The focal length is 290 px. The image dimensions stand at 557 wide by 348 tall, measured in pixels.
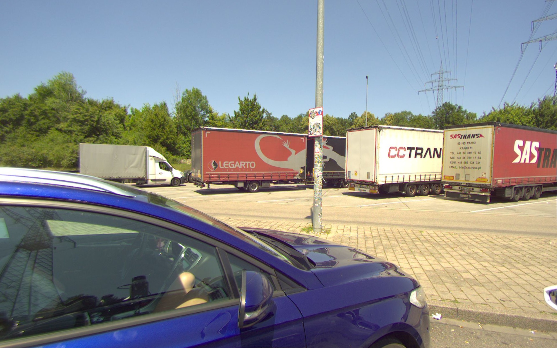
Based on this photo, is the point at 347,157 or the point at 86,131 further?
the point at 86,131

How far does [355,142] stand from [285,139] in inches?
208

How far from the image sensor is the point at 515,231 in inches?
289

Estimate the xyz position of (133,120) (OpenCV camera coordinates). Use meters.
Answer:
(-21.57, -7.88, 41.97)

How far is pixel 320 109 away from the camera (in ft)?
20.9

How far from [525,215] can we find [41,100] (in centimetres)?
5726

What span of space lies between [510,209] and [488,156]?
2956mm

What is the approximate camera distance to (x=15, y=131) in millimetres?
35996

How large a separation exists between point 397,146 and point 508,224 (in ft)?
28.9

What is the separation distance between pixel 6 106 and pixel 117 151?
29.7 meters

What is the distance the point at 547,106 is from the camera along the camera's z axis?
3507 cm

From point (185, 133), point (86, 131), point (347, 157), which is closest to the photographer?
point (347, 157)

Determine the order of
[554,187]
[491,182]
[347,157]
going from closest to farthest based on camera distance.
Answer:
[491,182] → [347,157] → [554,187]

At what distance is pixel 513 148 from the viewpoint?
1547 centimetres

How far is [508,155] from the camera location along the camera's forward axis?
15.2m

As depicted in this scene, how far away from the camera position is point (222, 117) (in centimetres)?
4494

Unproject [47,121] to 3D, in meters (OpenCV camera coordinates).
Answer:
(-32.82, -7.36, 40.16)

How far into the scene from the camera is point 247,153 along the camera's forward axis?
61.7 ft

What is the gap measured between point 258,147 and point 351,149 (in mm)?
6092

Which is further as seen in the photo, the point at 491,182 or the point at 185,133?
the point at 185,133

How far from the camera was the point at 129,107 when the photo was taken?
4424 cm

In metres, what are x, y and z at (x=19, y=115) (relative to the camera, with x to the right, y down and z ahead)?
(-34.71, -7.68, 37.90)

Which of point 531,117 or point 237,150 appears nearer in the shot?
point 237,150
